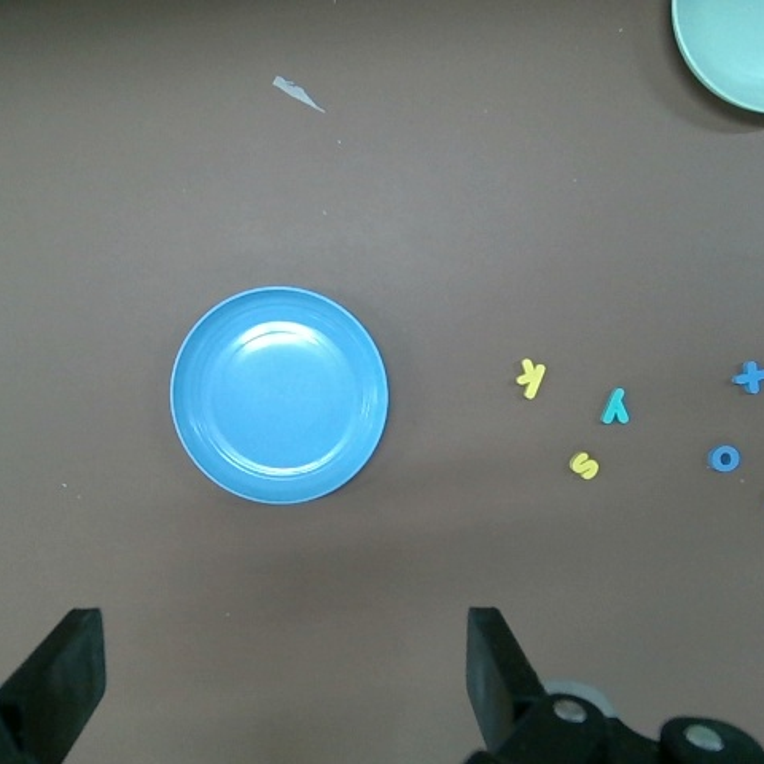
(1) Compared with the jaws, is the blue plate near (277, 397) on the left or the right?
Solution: Left!
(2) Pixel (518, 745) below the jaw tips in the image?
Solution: Yes.
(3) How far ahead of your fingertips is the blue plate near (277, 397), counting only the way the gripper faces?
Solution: 16.3in along the approach axis.
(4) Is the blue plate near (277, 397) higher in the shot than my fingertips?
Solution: Yes.
